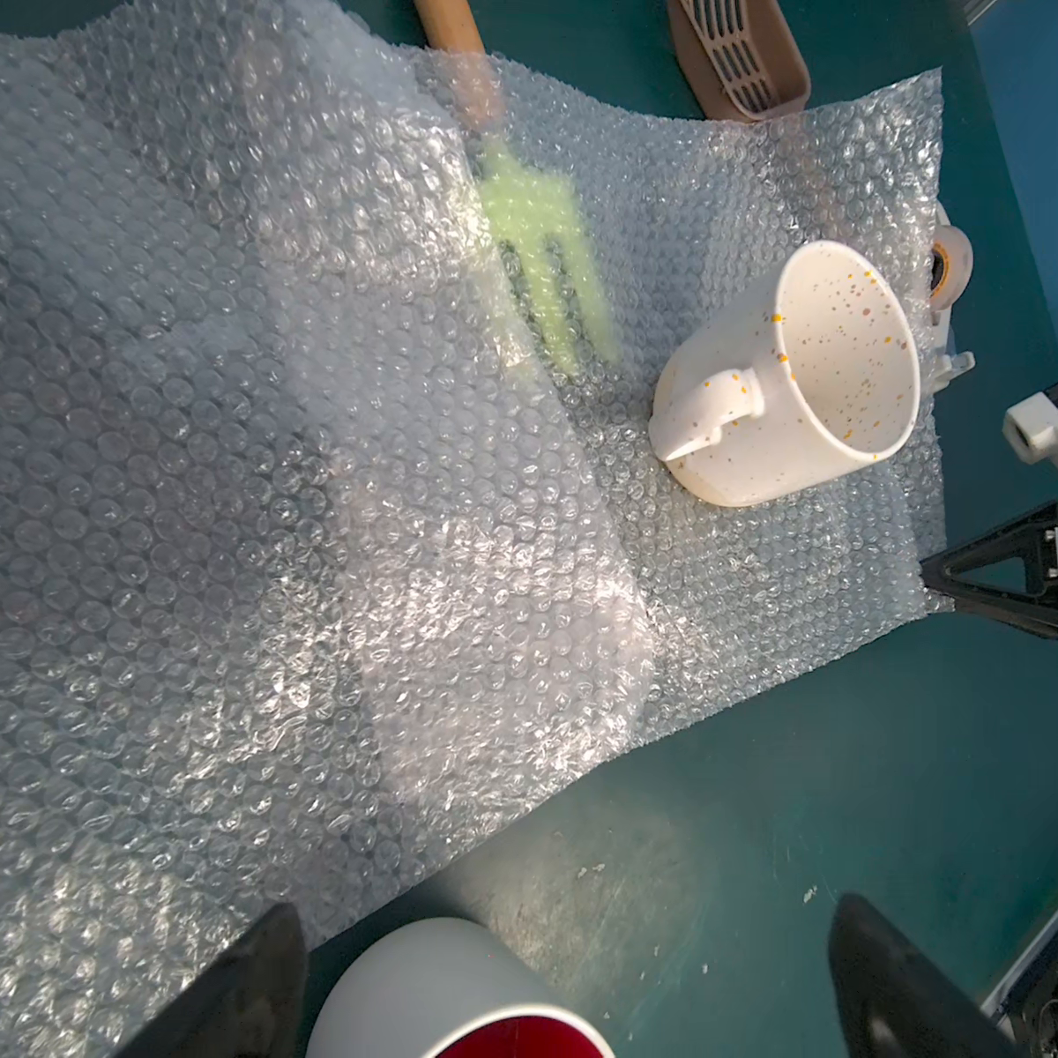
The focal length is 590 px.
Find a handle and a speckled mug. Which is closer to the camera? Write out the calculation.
Handle: pixel (685, 428), depth ≈ 26.1 cm
Speckled mug: pixel (785, 398), depth ≈ 23.5 cm
Compare the depths: 23.5 < 26.1
Closer to the camera: speckled mug
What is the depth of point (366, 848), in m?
0.21
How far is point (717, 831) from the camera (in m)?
0.30
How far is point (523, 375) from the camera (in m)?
0.25
